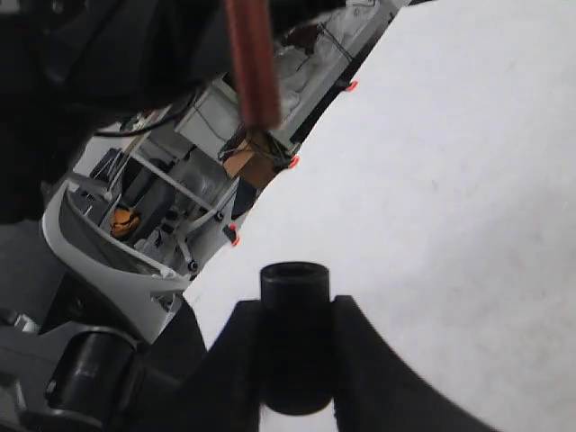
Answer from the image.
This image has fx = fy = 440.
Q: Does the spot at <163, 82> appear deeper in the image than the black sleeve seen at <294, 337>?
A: Yes
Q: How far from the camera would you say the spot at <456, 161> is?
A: I'd say 0.44 metres.
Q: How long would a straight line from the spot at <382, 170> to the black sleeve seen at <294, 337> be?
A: About 0.44 metres, straight-line.
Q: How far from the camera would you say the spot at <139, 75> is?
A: Depth: 0.13 metres.
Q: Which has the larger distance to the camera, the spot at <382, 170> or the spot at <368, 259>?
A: The spot at <382, 170> is the more distant one.
